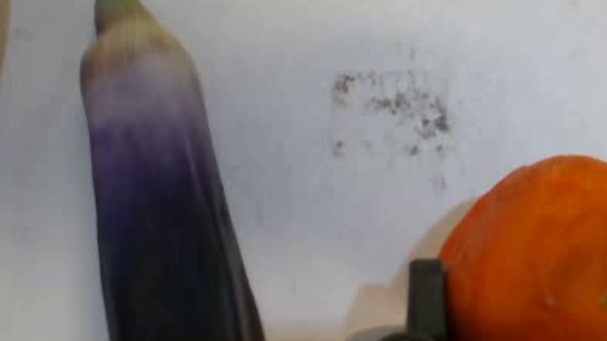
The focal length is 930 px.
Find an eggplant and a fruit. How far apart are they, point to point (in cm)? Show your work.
Eggplant: pixel (186, 332), depth: about 23.0 cm
Fruit: pixel (590, 280), depth: about 15.7 cm
Difference in the image plane: about 8.8 cm
Depth difference = 23.0 - 15.7 = 7.3 cm
Straight-line distance = sqrt(difference in the image plane^2 + depth difference^2) = sqrt(8.8^2 + 7.3^2) = 11.4 cm
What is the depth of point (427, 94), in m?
0.27
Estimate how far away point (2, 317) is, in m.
0.26
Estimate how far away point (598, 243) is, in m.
0.16
